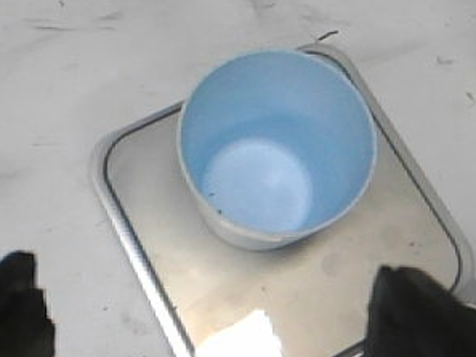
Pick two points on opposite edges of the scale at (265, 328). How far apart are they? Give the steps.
Physical size ≈ 14.5 cm
Edges: (170, 345), (445, 212)
Size in the image = √((445 - 170)² + (345 - 212)²) = 305 px
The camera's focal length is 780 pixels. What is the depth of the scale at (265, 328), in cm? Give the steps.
Depth = focal length × physical size / size in the image = 780 × 14.5 / 305 = 37.1 cm
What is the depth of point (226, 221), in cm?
28.6
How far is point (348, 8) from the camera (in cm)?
45.5
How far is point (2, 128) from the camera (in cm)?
41.6
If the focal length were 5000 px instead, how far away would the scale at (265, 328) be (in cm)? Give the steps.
Depth = focal length × physical size / size in the image = 5000 × 14.5 / 305 = 237.7 cm
